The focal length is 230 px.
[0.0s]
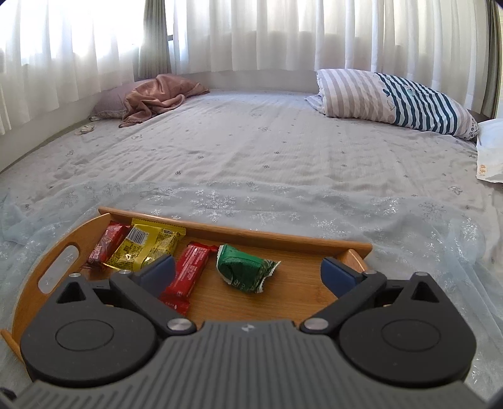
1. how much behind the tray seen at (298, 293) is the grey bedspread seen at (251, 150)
~30.9 centimetres
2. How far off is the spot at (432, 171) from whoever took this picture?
~47.1 centimetres
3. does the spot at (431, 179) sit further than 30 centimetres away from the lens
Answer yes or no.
yes
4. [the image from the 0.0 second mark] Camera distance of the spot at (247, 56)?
~125.6 centimetres
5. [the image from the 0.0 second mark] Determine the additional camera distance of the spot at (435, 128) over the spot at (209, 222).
~46.3 centimetres
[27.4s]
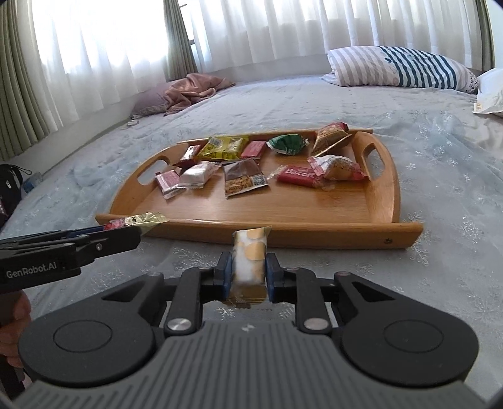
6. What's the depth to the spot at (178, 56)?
~138.7 centimetres
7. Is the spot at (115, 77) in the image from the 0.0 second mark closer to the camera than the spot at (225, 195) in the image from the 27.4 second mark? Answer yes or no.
no
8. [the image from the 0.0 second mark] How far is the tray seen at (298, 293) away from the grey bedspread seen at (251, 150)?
~37.2 centimetres
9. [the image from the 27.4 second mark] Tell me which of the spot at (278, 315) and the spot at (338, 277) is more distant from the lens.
the spot at (278, 315)
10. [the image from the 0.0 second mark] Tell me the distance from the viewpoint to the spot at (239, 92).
~130.7 centimetres
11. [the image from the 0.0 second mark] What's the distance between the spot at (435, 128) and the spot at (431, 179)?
~58.8 centimetres
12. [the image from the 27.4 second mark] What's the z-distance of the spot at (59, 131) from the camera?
~79.3 centimetres
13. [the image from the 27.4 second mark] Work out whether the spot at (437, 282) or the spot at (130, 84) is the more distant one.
the spot at (130, 84)
